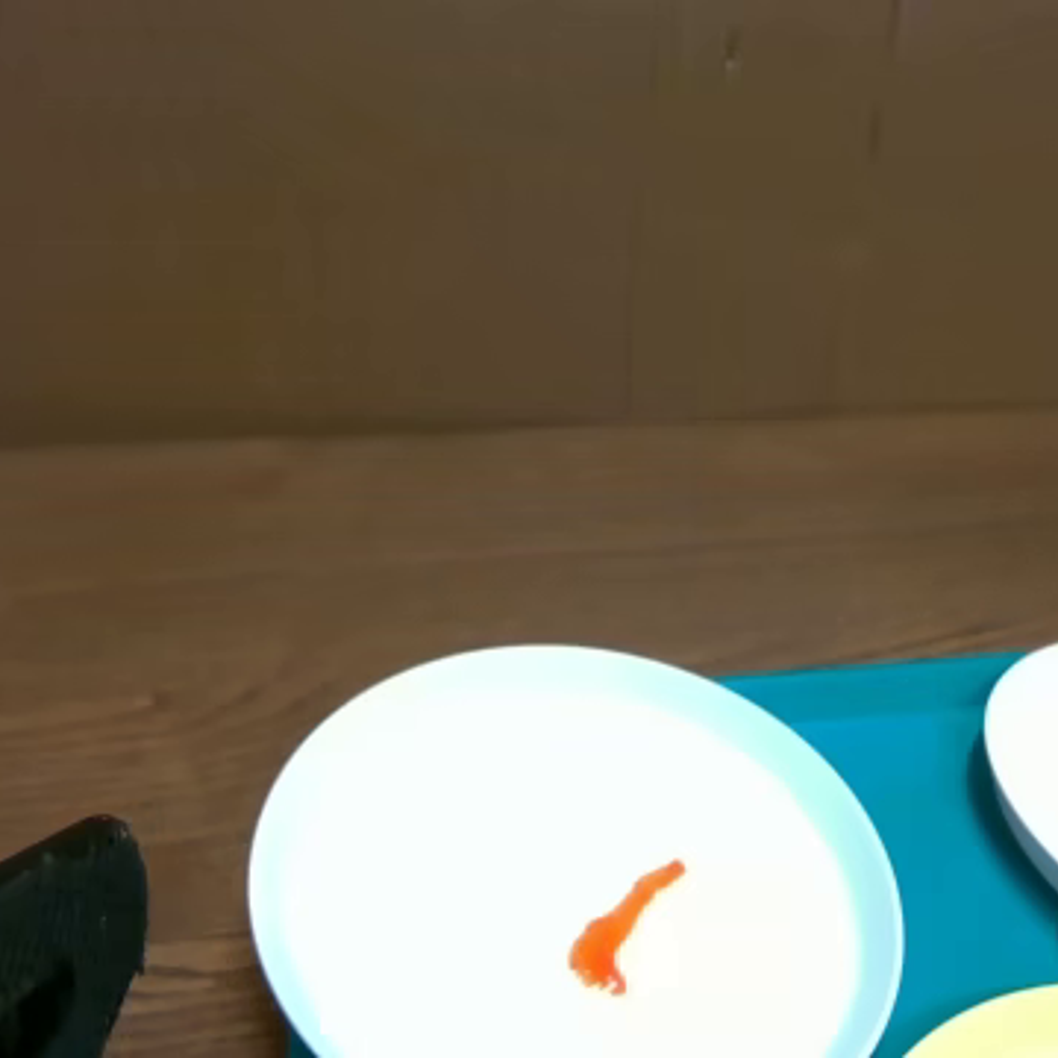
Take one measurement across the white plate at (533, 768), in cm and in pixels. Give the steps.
Actual size ≈ 18.2 cm
Edge pixels: (254, 852), (883, 852)
Size in pixels = 883 − 254 = 629 px
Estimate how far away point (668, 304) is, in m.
0.604
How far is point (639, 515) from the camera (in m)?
0.529
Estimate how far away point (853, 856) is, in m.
0.292
